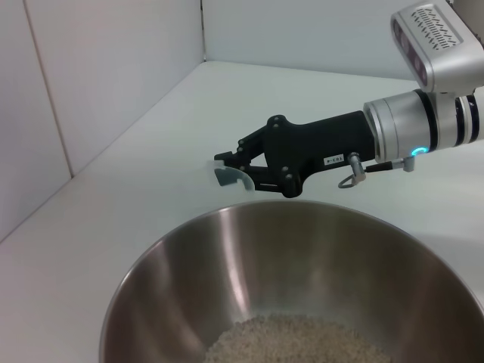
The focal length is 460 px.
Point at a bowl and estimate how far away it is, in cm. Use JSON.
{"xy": [240, 262], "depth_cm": 35.7}
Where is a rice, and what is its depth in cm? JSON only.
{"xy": [274, 338], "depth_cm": 35.4}
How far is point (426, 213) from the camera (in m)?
0.478
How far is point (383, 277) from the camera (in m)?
0.334
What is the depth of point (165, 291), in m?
0.316
